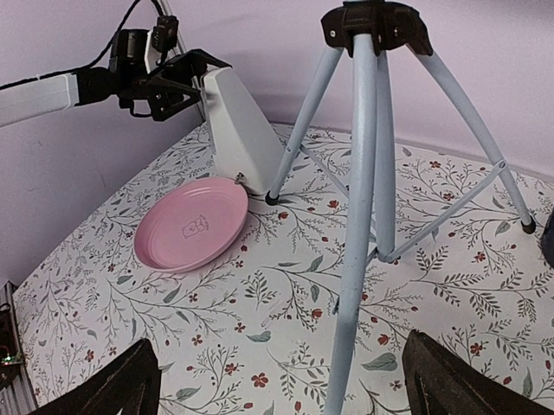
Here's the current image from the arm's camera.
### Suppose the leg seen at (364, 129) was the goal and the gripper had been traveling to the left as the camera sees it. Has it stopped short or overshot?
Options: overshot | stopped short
overshot

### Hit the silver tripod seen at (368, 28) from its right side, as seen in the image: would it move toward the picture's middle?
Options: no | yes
yes

